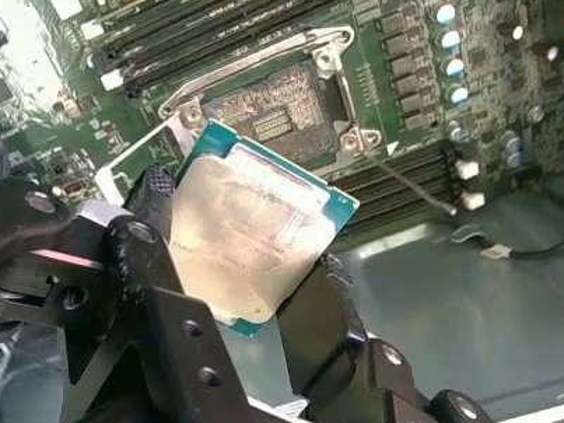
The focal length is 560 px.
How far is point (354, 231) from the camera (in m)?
0.33
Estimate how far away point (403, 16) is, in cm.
26.0
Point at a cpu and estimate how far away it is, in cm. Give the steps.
Position in the image: (245, 234)
Endpoints: (174, 194), (310, 272)
Size in pixels = sqrt((310 - 174)^2 + (272 - 194)^2) = 157 px
Real size ≈ 4.2 cm
Distance from the camera = focal length * real size / size in pixels = 560 * 4.2 / 157 = 15.0 cm
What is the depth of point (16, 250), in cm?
9.3
